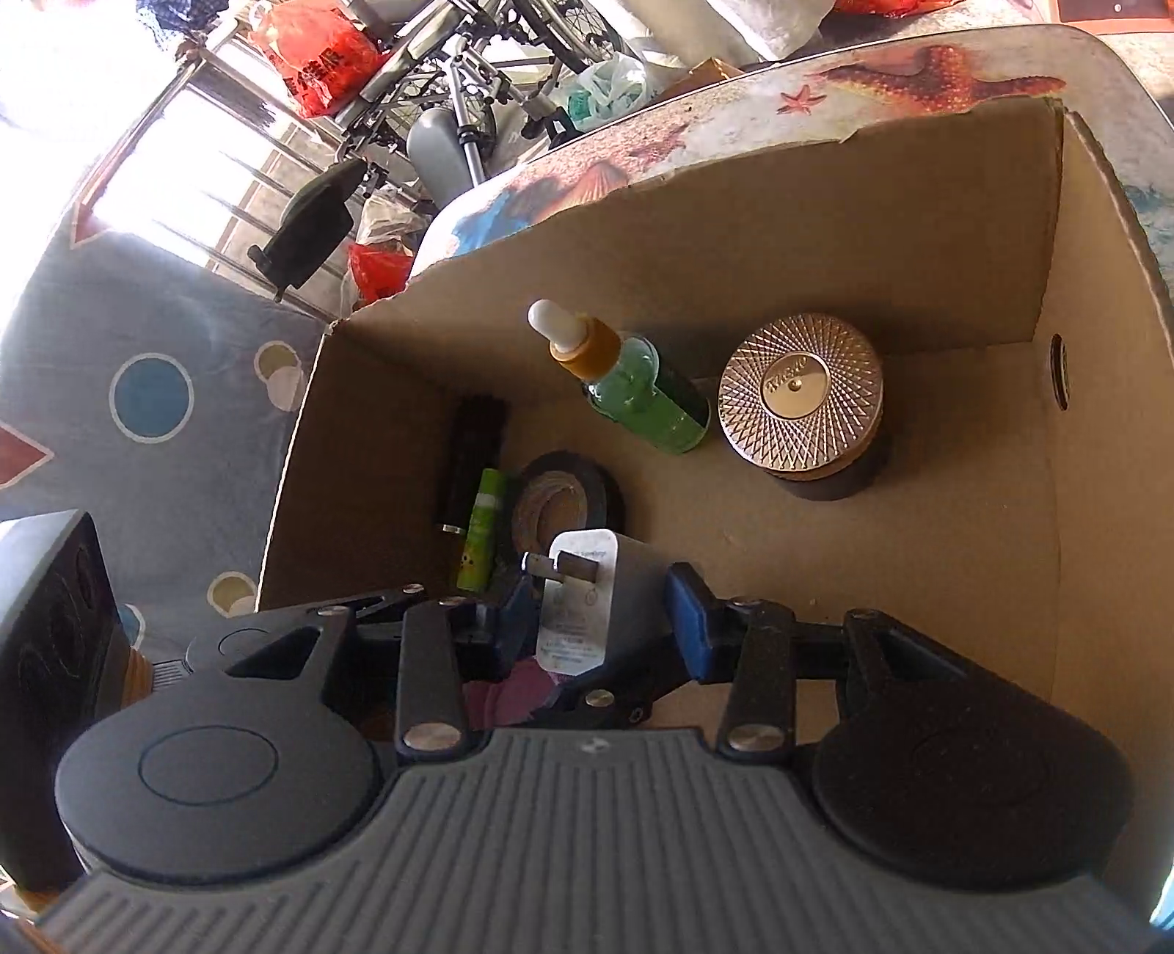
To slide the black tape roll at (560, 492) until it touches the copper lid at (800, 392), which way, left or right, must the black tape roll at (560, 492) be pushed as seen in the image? right
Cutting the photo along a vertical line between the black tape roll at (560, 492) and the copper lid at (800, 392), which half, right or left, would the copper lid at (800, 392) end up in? right
